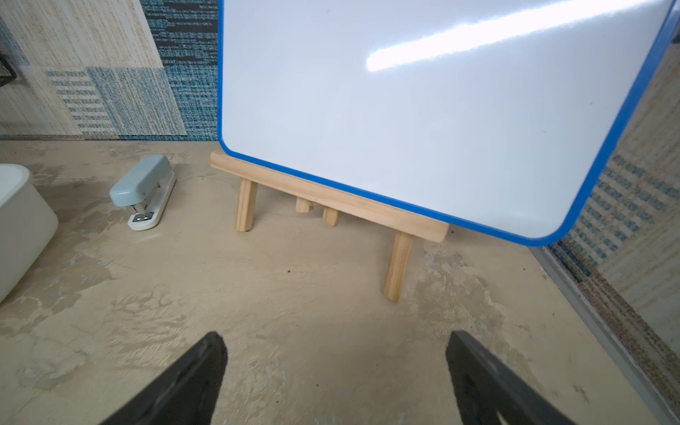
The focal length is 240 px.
Query: How far does the hand need to go straight ahead to be even with the stapler? In mm, please. Digits only.
Result: 179
Query: How far does the hand need to go straight ahead to be even with the wooden easel? In mm, please. Digits only.
Result: 91
Query: In the left-right direction, how far is the wooden easel from the fingers? In mm, please. Digits only. Count right as positive.
Result: +55
Query: Which way should the end effector shift to line up with the stapler, left or right?
Result: left
